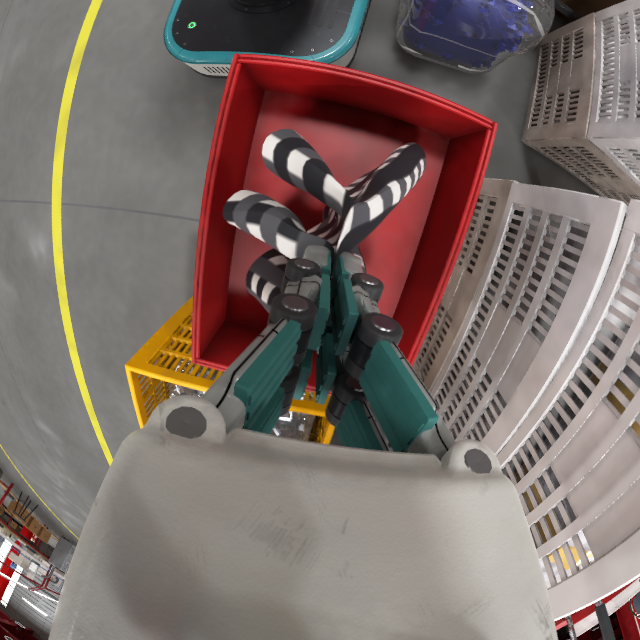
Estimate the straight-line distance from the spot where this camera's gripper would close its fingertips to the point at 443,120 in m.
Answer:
0.259

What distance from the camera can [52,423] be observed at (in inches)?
54.67

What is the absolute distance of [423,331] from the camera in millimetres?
317

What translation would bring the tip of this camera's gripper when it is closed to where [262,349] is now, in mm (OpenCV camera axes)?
(-16, 15, -75)

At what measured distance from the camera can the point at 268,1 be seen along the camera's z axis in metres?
0.364

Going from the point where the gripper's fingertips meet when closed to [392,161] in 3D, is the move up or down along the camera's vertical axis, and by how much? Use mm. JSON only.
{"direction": "up", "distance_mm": 118}

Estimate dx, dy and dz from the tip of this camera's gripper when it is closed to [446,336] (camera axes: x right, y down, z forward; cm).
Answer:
(30.2, 4.7, 52.6)

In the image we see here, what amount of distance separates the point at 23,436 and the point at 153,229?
8.677 ft

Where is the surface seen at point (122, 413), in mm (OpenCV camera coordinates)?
(-992, 470, 1228)

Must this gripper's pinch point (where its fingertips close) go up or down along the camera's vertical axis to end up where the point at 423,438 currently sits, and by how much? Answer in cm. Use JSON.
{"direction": "down", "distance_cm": 3.7}

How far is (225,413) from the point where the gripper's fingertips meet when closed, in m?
0.095

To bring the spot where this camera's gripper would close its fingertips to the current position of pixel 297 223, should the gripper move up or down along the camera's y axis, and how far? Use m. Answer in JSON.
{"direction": "up", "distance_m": 0.052}

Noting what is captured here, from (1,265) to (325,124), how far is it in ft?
5.659

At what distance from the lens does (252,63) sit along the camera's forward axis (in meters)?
0.199

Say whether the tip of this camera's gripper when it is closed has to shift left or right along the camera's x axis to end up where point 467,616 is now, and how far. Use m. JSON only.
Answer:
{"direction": "right", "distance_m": 0.021}

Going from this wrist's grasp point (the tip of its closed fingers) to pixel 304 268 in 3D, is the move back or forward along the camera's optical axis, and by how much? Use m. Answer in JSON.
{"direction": "back", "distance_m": 0.030}

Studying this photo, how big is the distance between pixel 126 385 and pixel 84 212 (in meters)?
0.763

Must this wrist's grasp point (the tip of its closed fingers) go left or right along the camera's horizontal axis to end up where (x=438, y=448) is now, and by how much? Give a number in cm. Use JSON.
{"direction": "right", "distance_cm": 2.8}

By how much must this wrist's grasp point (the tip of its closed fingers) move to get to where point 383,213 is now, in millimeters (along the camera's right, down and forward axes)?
(36, -55, 17)

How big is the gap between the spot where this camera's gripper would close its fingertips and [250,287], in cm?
16.9
